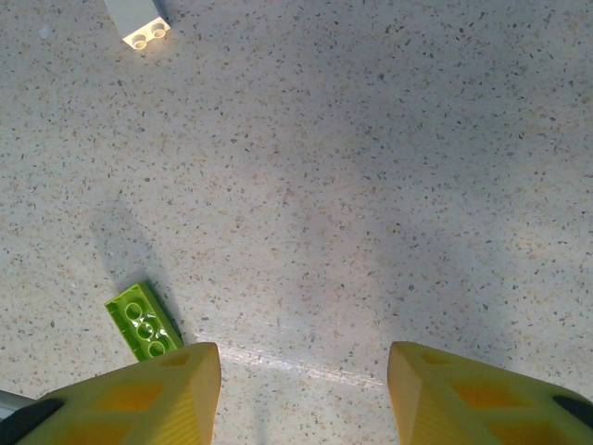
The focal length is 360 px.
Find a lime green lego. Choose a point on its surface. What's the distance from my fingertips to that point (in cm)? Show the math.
Where the fingertips would meet: at (303, 361), depth ≈ 9.3 cm
Lime green lego: at (143, 324), depth ≈ 26.0 cm
Forward = object depth - fingertip depth = 26.0 - 9.3 = 16.7 cm
Right of the fingertips ≈ -11.3 cm
Down from the fingertips ≈ 3.6 cm
Total distance = √(forward² + right² + down²) = √(16.7² + (-11.3)² + 3.6²) = 20.5 cm
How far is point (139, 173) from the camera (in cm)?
26.7
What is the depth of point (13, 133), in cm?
27.7
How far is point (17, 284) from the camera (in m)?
0.282
